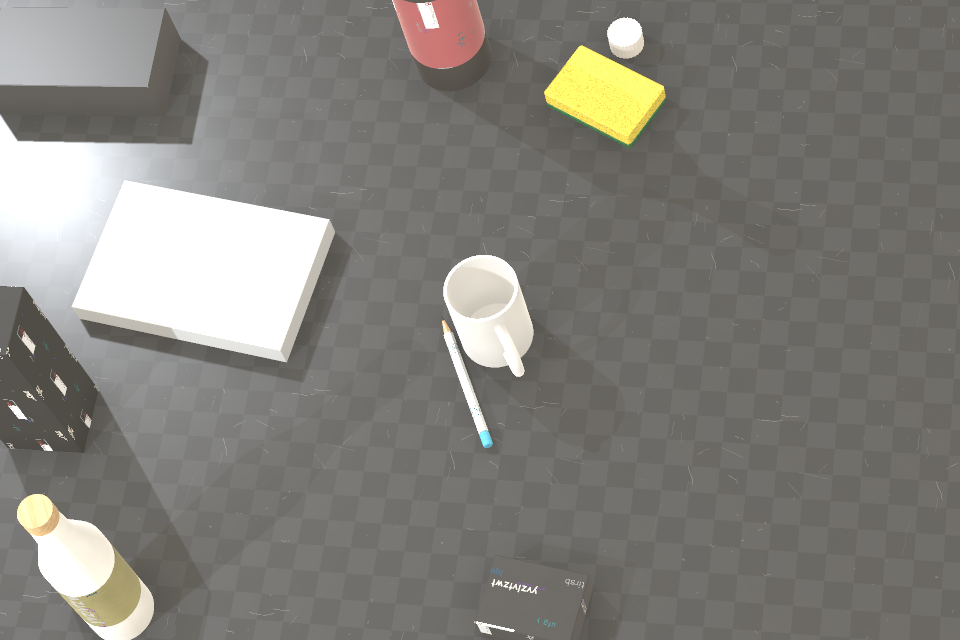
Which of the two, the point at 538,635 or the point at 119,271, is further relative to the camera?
the point at 119,271

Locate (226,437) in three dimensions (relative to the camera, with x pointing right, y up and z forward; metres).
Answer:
(-0.233, -0.108, 2.139)

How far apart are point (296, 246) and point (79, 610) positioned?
0.410 m

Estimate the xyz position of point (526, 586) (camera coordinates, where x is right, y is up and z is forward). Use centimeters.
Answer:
(4.0, -22.8, 199.2)

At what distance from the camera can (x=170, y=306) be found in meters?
2.184

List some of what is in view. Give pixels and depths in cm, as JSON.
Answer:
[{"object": "cap", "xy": [625, 38], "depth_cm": 224.1}, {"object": "pencil", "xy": [467, 386], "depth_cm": 211.2}]

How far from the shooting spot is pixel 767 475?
203.1 centimetres

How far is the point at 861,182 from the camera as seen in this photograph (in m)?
2.149

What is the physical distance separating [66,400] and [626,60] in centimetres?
62.7

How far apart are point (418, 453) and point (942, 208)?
527 millimetres

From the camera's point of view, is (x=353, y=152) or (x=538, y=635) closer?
(x=538, y=635)

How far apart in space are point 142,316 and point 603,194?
44.8cm

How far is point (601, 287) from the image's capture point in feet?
7.036

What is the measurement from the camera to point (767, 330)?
209.6 centimetres

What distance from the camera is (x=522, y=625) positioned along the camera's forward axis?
6.483ft

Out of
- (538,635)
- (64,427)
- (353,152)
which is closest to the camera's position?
(538,635)

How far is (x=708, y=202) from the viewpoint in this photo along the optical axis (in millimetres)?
2167

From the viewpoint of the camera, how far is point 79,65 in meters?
2.294
